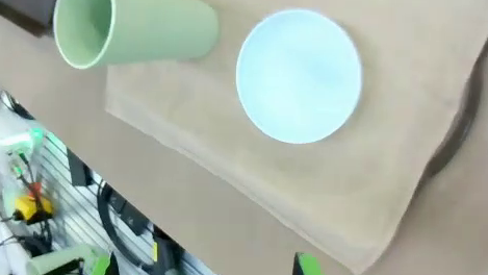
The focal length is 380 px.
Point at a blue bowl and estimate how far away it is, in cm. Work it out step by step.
Position in the image: (297, 76)
Endpoints: (299, 8), (299, 143)
Apparent span = 143 - 8 = 135 px
Actual span ≈ 11.5 cm
Distance from the camera = focal length * actual span / apparent span = 380 * 11.5 / 135 = 32.4 cm
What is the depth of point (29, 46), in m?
0.645
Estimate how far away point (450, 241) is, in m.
0.298
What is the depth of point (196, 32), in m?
0.367
